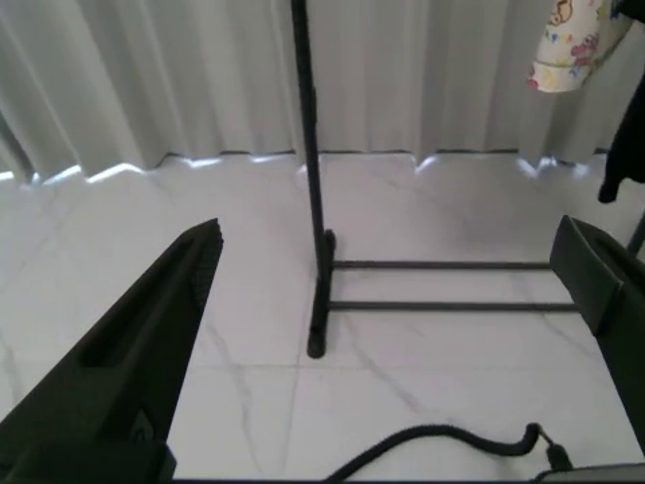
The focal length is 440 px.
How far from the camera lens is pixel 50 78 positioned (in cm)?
137.8

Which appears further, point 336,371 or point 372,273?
point 372,273

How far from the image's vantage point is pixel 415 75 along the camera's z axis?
1355 millimetres

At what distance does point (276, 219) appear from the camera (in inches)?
52.46

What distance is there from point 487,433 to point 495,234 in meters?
0.60

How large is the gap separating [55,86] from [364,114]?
3.187 ft

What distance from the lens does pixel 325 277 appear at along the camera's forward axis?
1.07 m

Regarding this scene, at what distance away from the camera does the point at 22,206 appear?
4.703 feet

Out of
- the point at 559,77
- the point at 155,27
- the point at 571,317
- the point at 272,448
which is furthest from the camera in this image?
the point at 155,27

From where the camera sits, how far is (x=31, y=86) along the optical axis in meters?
1.40

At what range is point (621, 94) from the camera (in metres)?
1.34

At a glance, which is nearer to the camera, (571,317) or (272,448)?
(272,448)

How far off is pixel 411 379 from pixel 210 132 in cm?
111.2

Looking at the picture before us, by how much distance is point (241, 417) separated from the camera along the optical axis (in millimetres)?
867

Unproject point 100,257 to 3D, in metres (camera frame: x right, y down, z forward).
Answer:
(-0.609, 0.043, 1.240)

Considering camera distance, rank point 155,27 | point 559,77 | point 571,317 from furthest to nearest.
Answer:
point 155,27, point 571,317, point 559,77

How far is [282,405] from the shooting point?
2.889 feet

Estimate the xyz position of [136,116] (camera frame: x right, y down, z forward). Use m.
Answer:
(-0.608, -0.413, 1.476)

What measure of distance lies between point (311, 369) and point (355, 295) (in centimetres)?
23.4

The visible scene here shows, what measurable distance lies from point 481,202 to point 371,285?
50.1cm

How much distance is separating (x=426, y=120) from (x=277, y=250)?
0.68 m

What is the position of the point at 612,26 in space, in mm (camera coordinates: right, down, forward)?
(401, -299, 572)

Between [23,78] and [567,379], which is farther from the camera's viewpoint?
[23,78]
